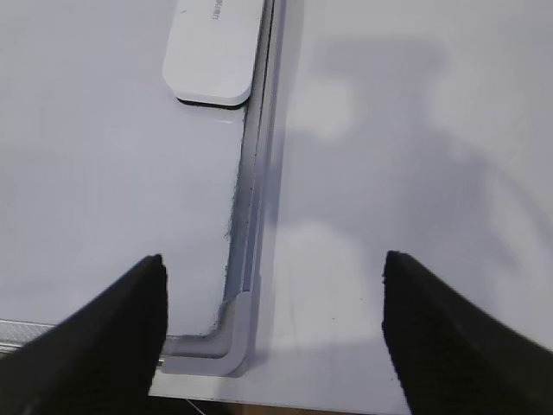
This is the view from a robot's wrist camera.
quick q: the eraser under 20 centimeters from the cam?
no

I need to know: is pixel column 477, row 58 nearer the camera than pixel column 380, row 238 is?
no

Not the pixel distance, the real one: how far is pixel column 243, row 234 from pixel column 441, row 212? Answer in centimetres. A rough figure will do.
14

